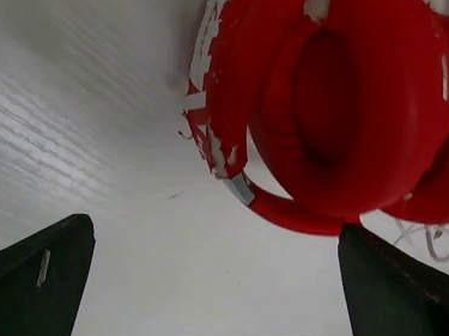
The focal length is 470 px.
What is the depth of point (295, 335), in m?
0.43
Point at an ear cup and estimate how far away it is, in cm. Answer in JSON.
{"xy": [353, 122], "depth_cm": 16.1}
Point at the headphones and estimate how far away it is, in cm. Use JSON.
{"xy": [377, 102], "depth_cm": 14.6}
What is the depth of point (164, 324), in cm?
31.6
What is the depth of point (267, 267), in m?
0.32
